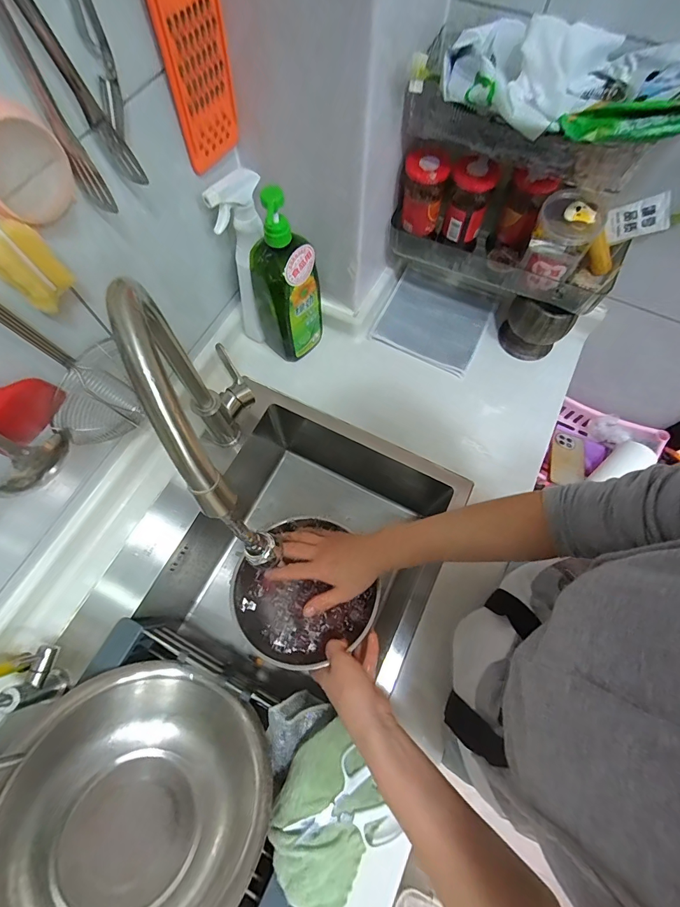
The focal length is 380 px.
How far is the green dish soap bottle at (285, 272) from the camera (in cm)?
58.7
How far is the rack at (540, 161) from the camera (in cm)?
53.6
